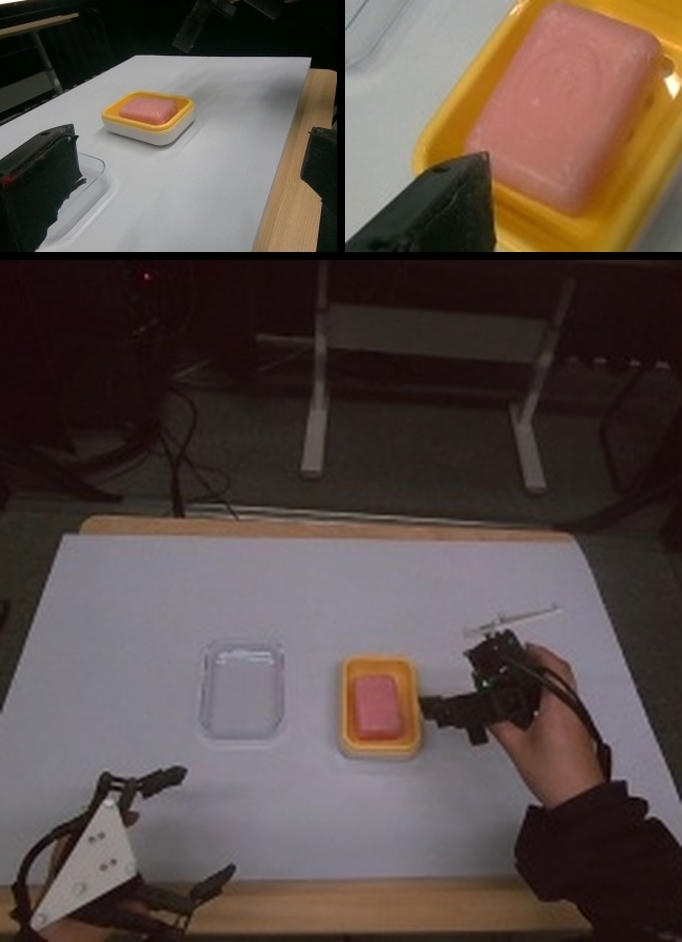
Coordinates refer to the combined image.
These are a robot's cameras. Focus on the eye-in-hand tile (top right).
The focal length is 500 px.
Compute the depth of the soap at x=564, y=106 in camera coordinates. 7.3 inches
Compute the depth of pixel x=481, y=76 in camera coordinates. 8.4 inches
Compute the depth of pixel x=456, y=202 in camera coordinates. 3.3 inches
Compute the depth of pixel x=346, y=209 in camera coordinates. 9.8 inches
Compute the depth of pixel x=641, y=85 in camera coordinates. 7.2 inches
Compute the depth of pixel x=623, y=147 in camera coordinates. 7.3 inches
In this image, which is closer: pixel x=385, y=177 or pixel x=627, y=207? pixel x=627, y=207
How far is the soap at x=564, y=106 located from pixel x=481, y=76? 1.7 inches
